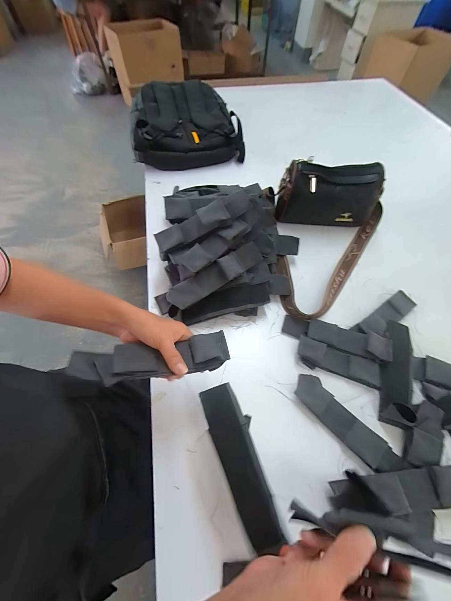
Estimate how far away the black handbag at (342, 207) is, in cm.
50.8
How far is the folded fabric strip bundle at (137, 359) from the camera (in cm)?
30.1
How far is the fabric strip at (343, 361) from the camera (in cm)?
43.2
